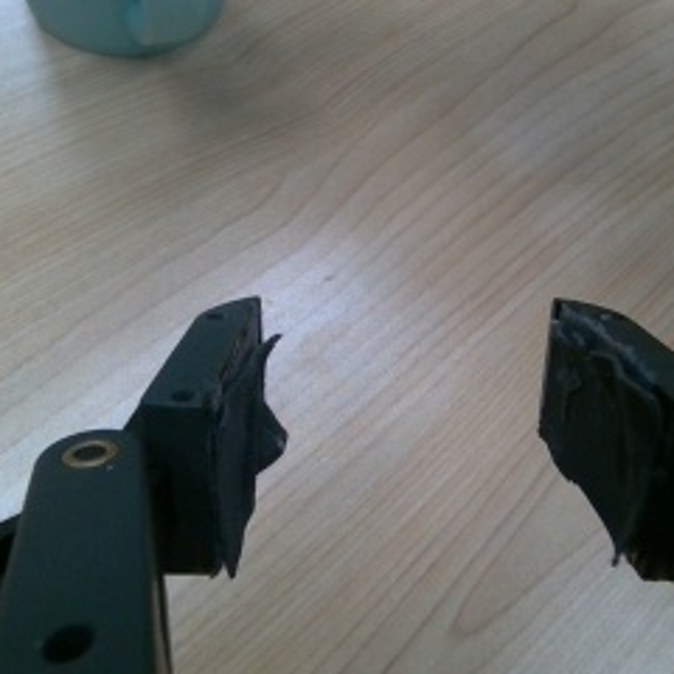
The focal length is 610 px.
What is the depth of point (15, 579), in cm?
5.4
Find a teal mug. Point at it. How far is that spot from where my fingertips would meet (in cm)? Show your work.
Where the fingertips would meet: at (400, 348), depth ≈ 11.2 cm
Teal mug: at (108, 26), depth ≈ 18.7 cm
Forward = object depth − fingertip depth = 18.7 − 11.2 = 7.5 cm
Right of the fingertips ≈ -8.3 cm
Down from the fingertips ≈ -9.8 cm
Straight-line distance = √(forward² + right² + down²) = √(7.5² + (-8.3)² + (-9.8)²) = 14.9 cm
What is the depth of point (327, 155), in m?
0.200
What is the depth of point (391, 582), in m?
0.154
